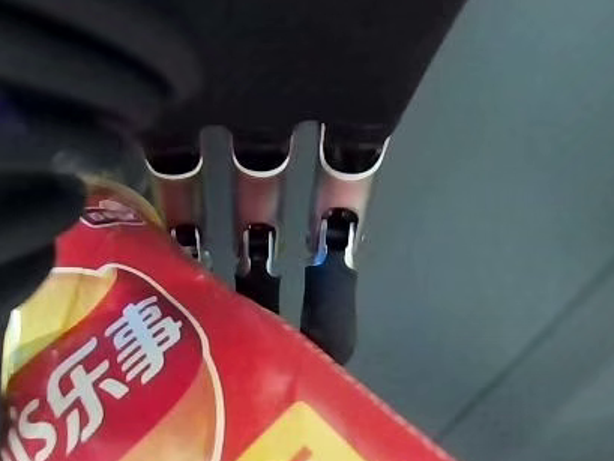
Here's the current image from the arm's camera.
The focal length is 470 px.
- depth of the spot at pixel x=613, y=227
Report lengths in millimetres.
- 315 millimetres or so.
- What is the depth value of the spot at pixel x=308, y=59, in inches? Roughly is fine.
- It's about 3 inches away.
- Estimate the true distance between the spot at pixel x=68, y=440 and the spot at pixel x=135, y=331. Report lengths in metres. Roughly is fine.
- Close to 0.02 metres.
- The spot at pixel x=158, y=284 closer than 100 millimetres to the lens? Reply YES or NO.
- YES
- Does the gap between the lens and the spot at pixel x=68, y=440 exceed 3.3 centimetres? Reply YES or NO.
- YES
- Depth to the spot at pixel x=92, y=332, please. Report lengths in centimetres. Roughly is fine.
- 8 centimetres.
